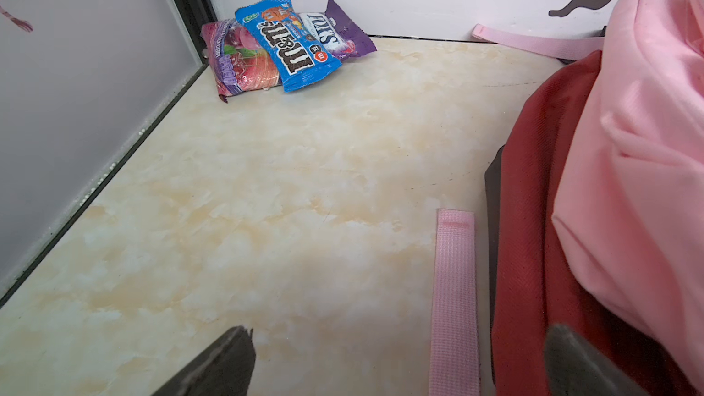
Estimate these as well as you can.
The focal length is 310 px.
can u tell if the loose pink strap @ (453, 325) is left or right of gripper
right

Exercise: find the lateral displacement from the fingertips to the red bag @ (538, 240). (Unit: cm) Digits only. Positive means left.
-7

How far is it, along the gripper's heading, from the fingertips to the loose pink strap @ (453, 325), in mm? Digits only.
56

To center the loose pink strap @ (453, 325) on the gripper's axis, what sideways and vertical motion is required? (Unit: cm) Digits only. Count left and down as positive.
(-3, 6)

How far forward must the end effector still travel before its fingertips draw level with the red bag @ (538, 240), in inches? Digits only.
2

